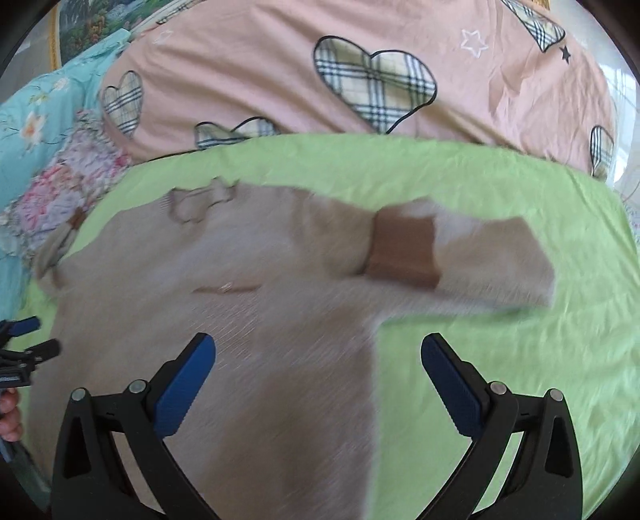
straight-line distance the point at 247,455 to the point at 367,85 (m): 0.504
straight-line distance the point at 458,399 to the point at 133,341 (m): 0.287
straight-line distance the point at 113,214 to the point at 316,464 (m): 0.531
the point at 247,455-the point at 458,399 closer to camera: point at 458,399
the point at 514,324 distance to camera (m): 0.176
